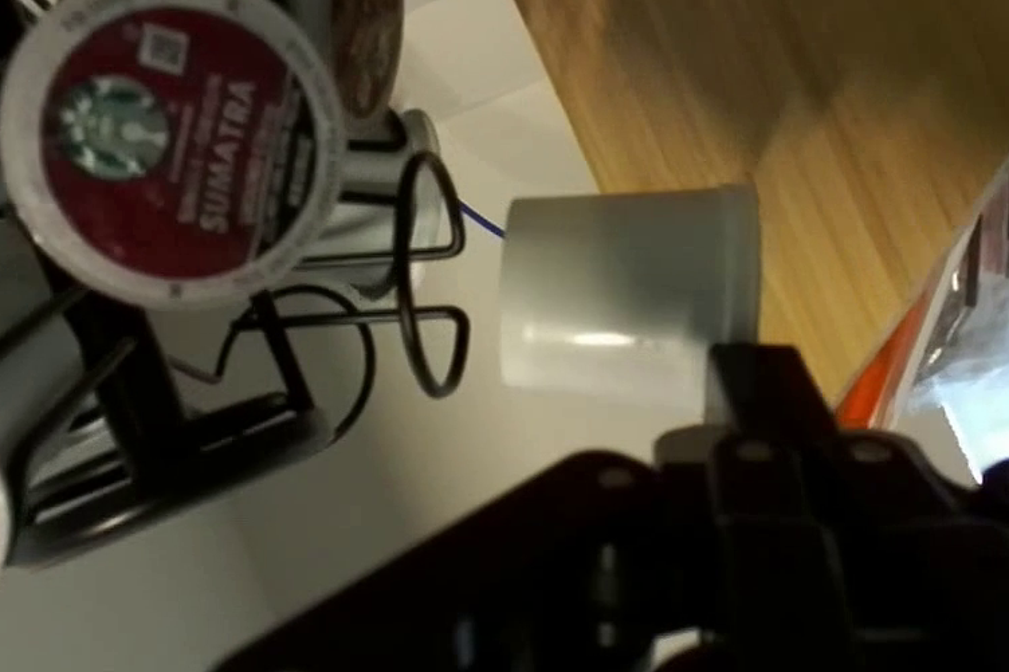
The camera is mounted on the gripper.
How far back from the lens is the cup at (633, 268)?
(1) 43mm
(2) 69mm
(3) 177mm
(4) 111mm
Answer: 3
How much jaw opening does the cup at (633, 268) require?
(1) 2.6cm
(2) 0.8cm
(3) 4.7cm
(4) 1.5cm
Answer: 3
